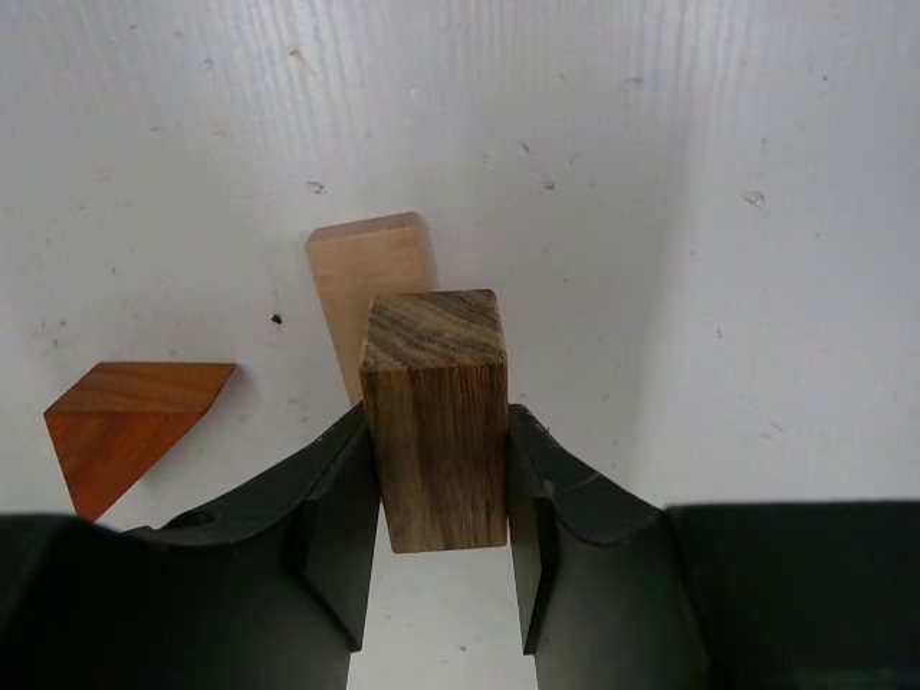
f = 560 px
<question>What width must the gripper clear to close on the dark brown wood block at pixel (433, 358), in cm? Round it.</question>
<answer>3</answer>
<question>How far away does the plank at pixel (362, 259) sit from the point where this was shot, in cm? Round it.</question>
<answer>15</answer>
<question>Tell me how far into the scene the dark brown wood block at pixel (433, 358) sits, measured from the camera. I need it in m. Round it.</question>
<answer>0.11</answer>
